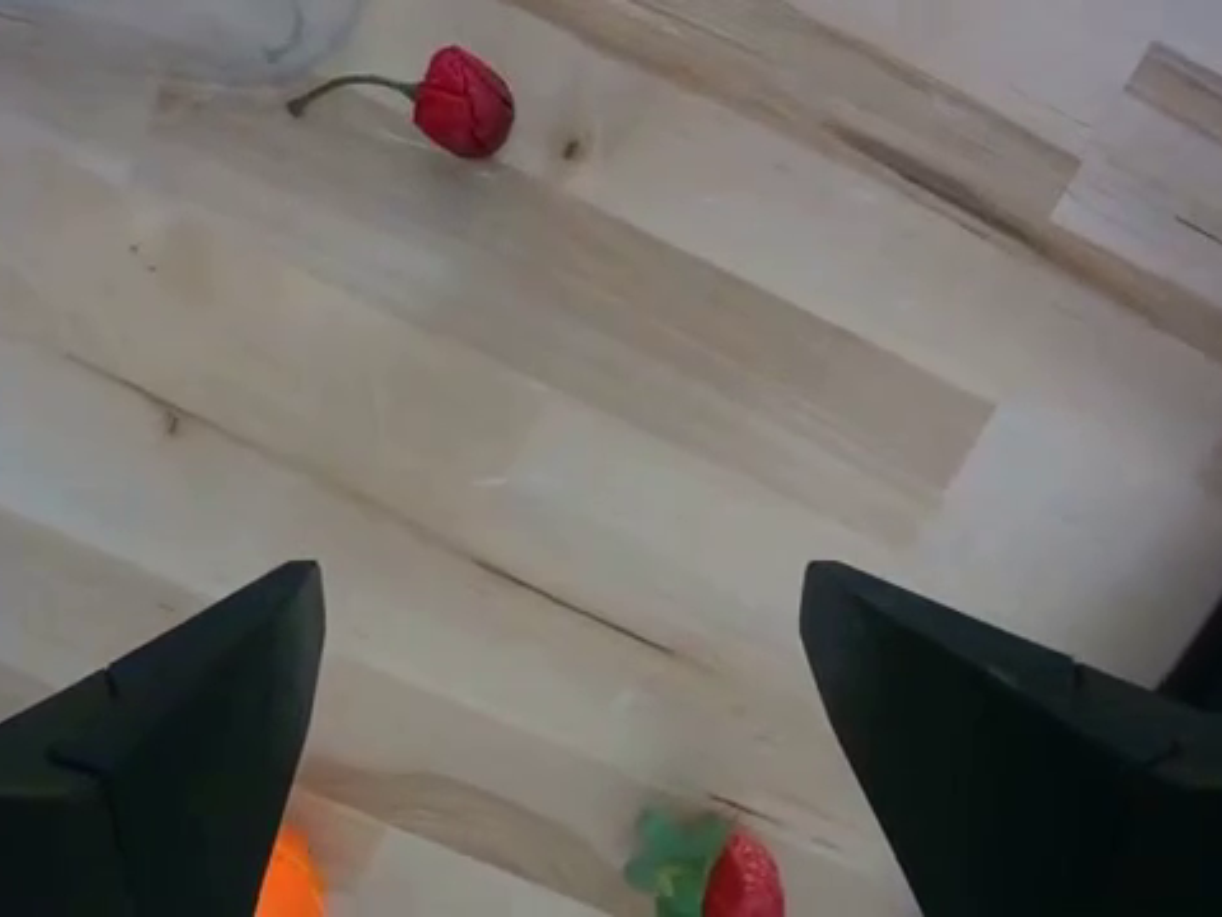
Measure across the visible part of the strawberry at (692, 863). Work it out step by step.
True size ≈ 4.1 cm
Opposite edges: (630, 863), (775, 863)
Apparent size = 775 − 630 = 145 px
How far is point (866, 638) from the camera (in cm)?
9.3
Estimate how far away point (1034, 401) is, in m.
0.207
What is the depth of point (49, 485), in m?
0.216
